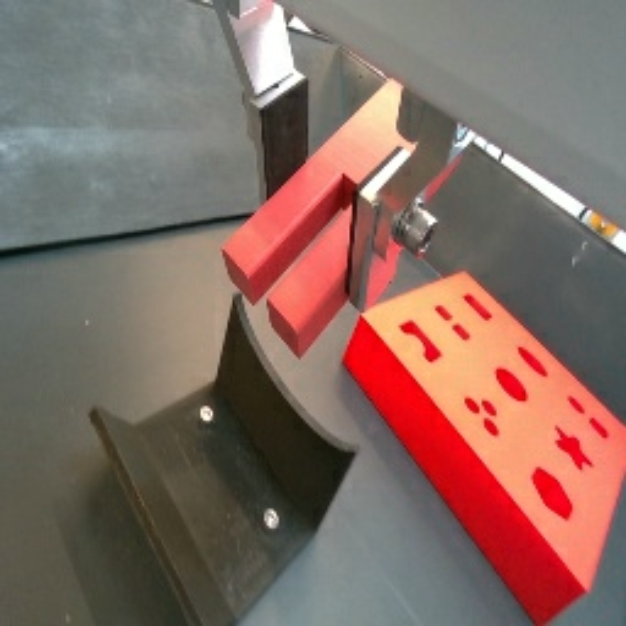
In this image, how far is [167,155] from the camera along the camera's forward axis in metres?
0.426

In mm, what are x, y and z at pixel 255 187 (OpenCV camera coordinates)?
(-67, -127, 511)

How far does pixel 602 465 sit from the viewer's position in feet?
1.164

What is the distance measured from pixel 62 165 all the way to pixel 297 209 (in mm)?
316

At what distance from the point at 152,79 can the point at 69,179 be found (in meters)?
0.132

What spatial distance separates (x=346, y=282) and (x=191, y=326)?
250 mm

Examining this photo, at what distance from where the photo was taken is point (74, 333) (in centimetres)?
30.0

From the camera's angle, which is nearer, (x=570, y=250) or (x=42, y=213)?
(x=42, y=213)

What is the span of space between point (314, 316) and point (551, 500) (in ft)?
1.000

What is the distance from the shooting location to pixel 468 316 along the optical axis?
0.440m

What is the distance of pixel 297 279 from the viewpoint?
12.9 cm

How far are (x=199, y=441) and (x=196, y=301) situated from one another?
12.8 cm

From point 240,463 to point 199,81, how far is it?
0.358m

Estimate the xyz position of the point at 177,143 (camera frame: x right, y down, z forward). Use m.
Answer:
(-0.147, -0.146, 0.435)

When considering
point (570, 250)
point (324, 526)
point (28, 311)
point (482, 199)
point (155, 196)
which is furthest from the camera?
point (482, 199)

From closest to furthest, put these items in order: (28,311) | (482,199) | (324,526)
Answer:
(324,526), (28,311), (482,199)

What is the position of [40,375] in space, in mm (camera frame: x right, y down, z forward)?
(-189, 33, 268)

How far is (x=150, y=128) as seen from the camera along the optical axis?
1.358 ft

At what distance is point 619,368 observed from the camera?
482 millimetres

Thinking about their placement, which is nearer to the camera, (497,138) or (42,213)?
(497,138)

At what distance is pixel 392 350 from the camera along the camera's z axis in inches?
13.70

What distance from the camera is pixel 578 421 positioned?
387mm

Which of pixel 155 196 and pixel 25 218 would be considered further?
pixel 155 196
